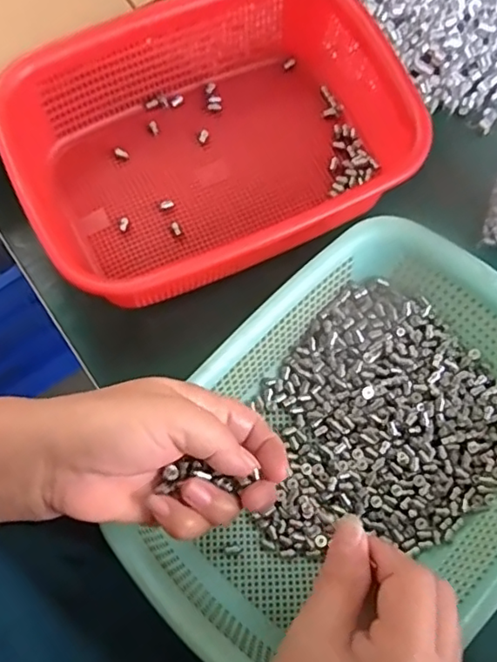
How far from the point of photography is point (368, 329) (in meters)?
0.428

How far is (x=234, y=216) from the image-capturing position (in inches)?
19.11

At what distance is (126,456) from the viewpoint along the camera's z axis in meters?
0.270

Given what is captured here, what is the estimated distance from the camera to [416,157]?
43.2 cm

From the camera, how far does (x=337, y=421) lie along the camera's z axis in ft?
1.375

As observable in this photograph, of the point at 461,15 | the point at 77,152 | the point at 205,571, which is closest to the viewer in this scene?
the point at 205,571

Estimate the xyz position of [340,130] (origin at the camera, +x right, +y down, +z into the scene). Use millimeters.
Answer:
(77, -163, 517)

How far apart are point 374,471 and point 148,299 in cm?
21.2

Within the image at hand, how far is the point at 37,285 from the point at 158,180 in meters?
0.129

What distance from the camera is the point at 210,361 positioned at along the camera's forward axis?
37.1 cm

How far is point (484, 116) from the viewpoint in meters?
0.539

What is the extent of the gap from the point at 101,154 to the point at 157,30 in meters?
0.101

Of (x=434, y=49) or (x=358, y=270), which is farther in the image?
(x=434, y=49)

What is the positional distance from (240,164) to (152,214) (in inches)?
3.38

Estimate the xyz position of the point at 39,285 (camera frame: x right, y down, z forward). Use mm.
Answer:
(-168, -34, 475)

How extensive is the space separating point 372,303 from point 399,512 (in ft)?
0.503

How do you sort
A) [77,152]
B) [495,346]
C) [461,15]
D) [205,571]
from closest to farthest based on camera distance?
1. [205,571]
2. [495,346]
3. [77,152]
4. [461,15]

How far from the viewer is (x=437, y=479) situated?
0.402 metres

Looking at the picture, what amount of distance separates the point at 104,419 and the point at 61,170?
296 mm

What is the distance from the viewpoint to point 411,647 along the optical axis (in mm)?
218

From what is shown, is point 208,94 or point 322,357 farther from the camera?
point 208,94

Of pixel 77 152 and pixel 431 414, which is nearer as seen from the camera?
pixel 431 414

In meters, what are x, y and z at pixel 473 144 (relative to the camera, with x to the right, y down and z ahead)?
(0.196, -0.158, 0.540)
